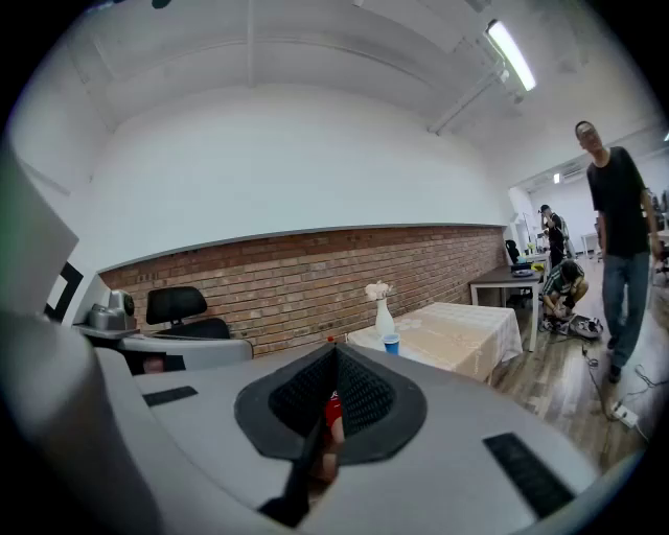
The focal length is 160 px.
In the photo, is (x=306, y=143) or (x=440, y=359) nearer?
(x=440, y=359)

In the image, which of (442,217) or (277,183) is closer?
(277,183)

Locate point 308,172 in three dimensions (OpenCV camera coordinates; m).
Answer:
(-0.186, -0.644, 0.992)

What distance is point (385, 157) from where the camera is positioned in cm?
122.0

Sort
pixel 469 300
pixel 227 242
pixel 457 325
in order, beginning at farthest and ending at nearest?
pixel 469 300 → pixel 227 242 → pixel 457 325

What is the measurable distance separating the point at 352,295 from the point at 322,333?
1.143 ft

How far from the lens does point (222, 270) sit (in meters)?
0.90

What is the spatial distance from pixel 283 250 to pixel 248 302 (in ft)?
1.37

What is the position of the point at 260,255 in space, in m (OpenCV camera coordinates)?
(-0.496, -0.069, 0.987)

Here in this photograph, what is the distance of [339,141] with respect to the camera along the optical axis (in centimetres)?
109.7

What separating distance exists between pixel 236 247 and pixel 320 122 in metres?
1.22

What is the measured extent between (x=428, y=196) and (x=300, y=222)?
1216 mm

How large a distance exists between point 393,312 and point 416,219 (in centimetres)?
79.9

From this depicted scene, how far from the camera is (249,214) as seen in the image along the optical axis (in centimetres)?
85.9

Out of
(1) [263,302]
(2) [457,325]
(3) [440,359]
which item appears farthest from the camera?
(1) [263,302]

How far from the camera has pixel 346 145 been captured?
1113mm

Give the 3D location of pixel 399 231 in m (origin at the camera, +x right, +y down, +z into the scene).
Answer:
(0.566, -0.306, 1.326)

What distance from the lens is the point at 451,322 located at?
0.74 meters

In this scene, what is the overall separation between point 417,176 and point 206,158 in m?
1.77

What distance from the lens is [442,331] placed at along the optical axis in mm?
672

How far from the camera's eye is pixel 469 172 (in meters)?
1.70

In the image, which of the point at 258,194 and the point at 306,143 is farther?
the point at 306,143

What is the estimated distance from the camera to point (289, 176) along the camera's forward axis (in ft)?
3.11
